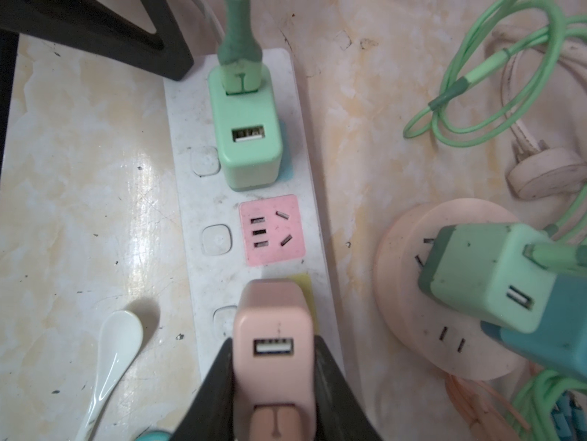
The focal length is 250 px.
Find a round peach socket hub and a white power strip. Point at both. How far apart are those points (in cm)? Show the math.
Round peach socket hub: at (443, 334), depth ~ 14.3 cm
White power strip: at (221, 273), depth ~ 13.5 cm
Difference across the image ~ 13.2 cm
Depth difference = 14.3 - 13.5 = 0.8 cm
Straight-line distance = sqrt(difference across the image**2 + depth difference**2) = sqrt(13.2**2 + 0.8**2) = 13.2 cm
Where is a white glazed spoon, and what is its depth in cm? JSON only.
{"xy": [120, 329], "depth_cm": 14.5}
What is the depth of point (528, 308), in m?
0.103
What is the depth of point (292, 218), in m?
0.141
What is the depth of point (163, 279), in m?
0.160
